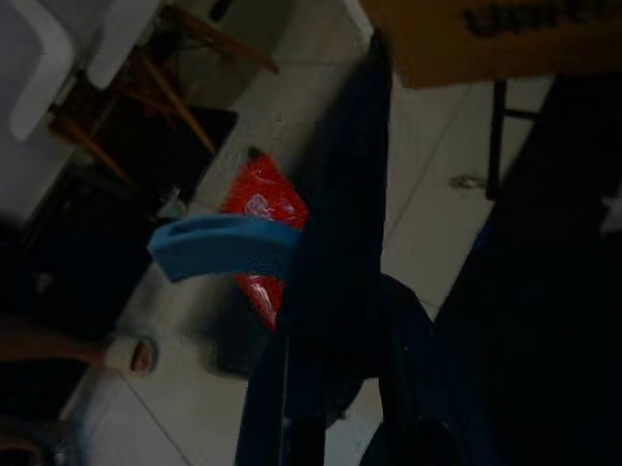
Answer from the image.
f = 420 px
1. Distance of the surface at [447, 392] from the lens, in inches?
2.7 inches
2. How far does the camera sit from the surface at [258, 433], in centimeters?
6.7 centimeters
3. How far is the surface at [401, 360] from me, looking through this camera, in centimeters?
7.2 centimeters
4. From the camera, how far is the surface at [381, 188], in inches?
3.4 inches
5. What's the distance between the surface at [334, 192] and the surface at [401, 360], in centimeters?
3.3 centimeters
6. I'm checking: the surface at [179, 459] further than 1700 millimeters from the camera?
No
